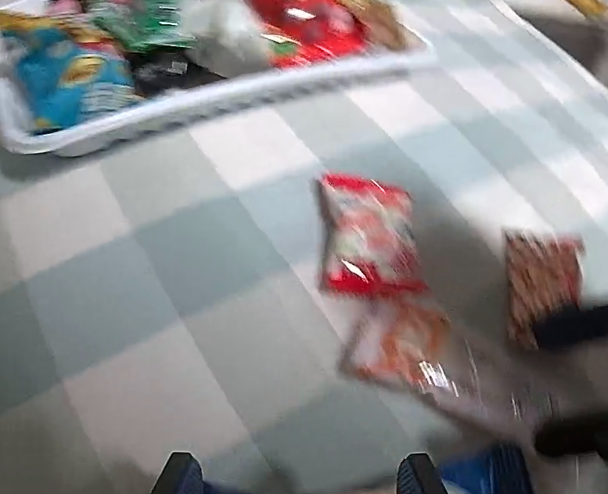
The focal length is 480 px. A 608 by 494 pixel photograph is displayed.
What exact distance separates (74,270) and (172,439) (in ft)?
0.325

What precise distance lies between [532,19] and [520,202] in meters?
0.588

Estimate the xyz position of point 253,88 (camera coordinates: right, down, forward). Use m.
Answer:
(-0.030, -0.097, 0.282)

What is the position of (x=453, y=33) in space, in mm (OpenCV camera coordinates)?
(159, -240, 475)

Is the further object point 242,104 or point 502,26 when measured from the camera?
point 502,26

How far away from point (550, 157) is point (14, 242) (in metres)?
0.391

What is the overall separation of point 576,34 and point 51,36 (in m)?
0.958

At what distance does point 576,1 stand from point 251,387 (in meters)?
1.029

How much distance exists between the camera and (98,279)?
21.9 cm

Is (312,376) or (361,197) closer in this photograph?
(312,376)

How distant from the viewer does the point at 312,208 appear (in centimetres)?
27.1

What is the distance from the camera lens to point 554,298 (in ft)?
0.776

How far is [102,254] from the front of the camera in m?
0.229

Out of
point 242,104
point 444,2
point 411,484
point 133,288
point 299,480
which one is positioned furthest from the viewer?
point 444,2

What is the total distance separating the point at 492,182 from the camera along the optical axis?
1.059 feet

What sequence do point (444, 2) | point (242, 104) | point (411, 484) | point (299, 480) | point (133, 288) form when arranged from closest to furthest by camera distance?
point (411, 484), point (299, 480), point (133, 288), point (242, 104), point (444, 2)

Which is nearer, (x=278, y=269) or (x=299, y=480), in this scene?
(x=299, y=480)

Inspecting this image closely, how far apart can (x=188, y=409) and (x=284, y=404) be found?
0.042 m

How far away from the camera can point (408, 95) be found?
1.202ft

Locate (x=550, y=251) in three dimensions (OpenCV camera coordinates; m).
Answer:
(0.147, -0.003, 0.263)

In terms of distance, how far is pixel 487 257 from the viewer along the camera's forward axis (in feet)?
0.904

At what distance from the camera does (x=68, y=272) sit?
0.218 metres

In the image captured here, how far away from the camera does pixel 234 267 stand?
0.237m
